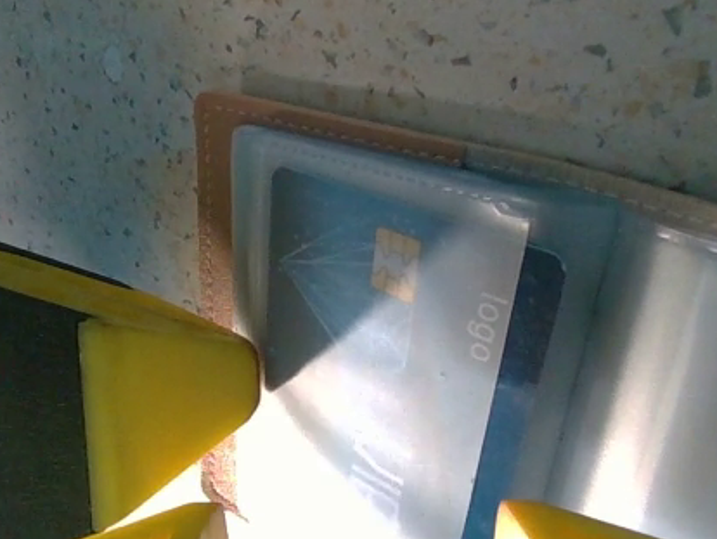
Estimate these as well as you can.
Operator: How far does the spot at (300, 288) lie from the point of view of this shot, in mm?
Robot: About 123 millimeters from the camera.
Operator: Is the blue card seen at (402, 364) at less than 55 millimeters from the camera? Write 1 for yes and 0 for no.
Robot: 0
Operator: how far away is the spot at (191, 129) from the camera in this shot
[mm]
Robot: It's about 147 millimeters away.
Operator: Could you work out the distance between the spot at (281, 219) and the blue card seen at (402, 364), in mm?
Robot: Somewhere around 34 millimeters.
